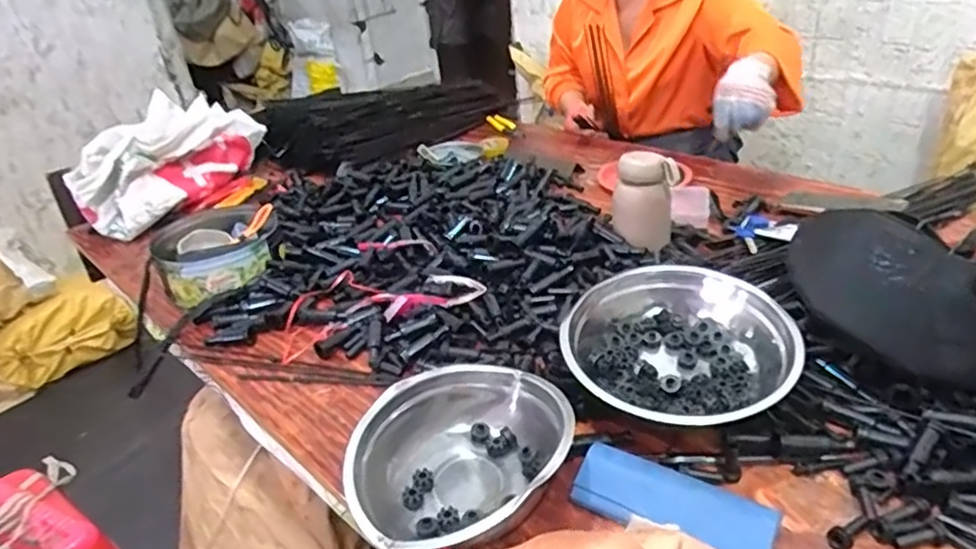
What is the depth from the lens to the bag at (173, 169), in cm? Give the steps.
Edges: (82, 214), (246, 113)
Physical span parallel to the image plane ≈ 36.6 cm
Span in the image = √((246 - 82)² + (214 - 113)²) = 193 px
Focal length ≈ 650 px
Depth = focal length · physical span / span in the image = 650 · 36.6 / 193 = 123.3 cm
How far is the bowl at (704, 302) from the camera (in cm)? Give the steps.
Edges: (559, 339), (805, 352)
Physical span parallel to the image plane ≈ 25.5 cm
Span in the image = √((805 - 559)² + (352 - 339)²) = 246 px
Depth = focal length · physical span / span in the image = 650 · 25.5 / 246 = 67.4 cm
